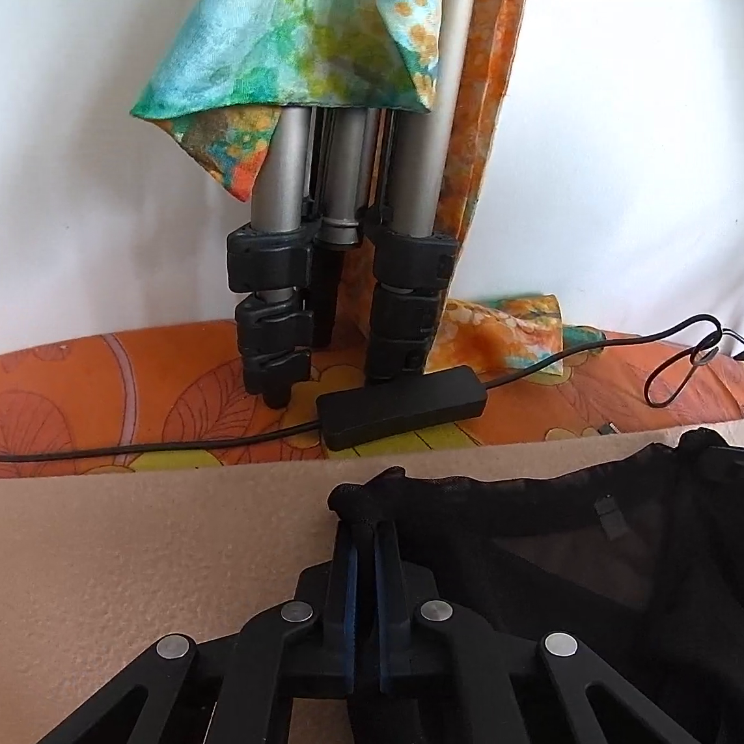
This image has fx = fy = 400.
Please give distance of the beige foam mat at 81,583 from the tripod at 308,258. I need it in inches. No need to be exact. About 5 inches apart.
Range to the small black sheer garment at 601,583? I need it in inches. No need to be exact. About 5 inches.
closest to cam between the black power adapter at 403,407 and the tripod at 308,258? The tripod is closest.
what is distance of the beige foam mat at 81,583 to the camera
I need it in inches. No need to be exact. 4 inches or so.
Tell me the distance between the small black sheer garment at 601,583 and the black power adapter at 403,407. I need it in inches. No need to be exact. Looks like 4 inches.
